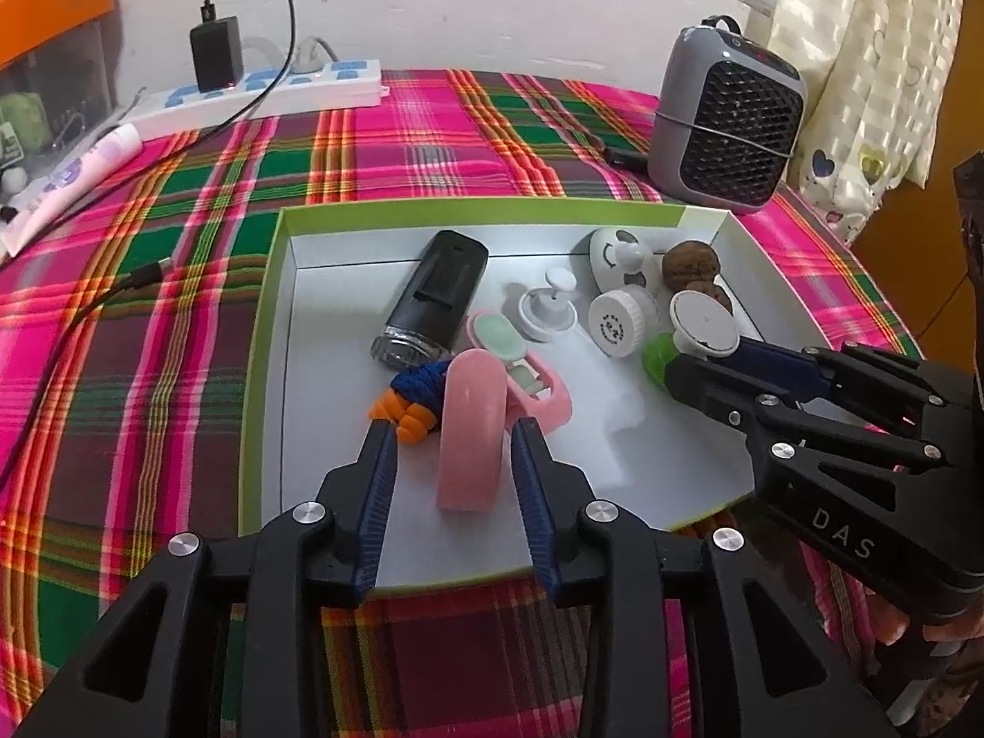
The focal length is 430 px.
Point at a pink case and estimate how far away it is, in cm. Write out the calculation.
Pixel: (470, 458)
Endpoints: (440, 428), (503, 432)
Apparent span = sqrt((503 - 440)^2 + (432 - 428)^2) = 63 px
True span ≈ 1.8 cm
Depth = focal length * true span / apparent span = 430 * 1.8 / 63 = 12.3 cm
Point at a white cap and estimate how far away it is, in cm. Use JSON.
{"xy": [616, 321], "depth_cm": 16.0}
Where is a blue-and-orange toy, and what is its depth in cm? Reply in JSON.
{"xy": [412, 402], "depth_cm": 13.6}
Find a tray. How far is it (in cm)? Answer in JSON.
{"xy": [339, 262], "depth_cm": 18.9}
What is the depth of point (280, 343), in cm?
15.0
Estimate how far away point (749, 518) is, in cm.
12.4
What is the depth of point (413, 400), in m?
0.136
